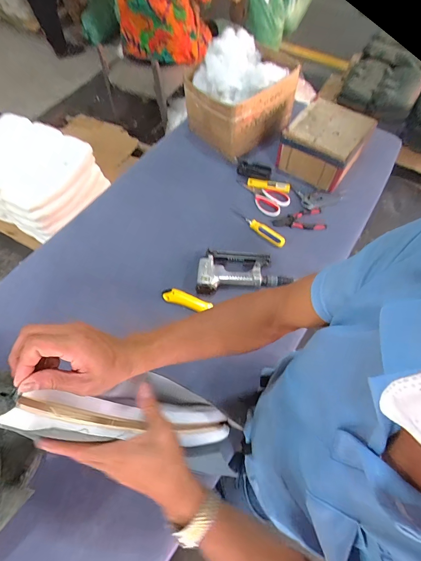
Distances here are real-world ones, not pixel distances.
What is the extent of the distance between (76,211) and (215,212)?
0.861 metres

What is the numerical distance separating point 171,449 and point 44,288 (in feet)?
2.020

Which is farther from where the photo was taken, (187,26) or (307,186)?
(187,26)

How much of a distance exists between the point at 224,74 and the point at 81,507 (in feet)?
3.852

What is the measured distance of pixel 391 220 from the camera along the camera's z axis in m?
1.654

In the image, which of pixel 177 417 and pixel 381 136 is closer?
pixel 177 417

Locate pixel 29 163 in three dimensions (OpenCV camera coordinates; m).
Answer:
(-0.893, -0.578, 1.446)

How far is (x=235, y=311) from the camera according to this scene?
1.368ft

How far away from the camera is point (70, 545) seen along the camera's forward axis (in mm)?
580

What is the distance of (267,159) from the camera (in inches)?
36.21

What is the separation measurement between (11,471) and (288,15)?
1.955 meters

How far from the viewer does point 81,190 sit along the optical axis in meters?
1.523

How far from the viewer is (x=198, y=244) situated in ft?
2.953

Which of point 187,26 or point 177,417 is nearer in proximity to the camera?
point 177,417

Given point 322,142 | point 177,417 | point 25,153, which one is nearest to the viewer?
point 177,417

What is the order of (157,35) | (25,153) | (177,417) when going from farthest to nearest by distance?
(157,35) > (25,153) > (177,417)

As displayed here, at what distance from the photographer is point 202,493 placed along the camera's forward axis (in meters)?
0.332

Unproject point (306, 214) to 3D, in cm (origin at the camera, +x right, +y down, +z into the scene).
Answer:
(28.4, -19.4, 86.1)

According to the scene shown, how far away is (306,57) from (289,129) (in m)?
1.450

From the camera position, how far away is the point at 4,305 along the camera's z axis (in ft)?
2.522

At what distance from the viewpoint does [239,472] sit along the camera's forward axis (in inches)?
25.43

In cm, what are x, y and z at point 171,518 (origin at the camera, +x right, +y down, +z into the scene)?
(-4.5, 27.4, 33.7)

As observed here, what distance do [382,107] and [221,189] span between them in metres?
1.227
